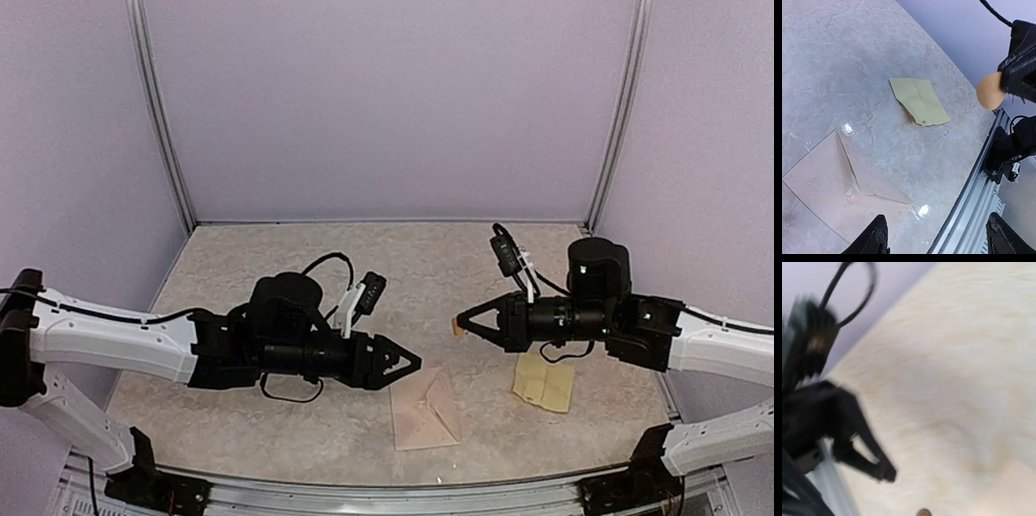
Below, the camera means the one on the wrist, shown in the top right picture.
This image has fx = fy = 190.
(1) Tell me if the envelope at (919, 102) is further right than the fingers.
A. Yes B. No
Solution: B
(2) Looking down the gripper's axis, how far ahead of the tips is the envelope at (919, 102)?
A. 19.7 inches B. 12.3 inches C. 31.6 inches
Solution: B
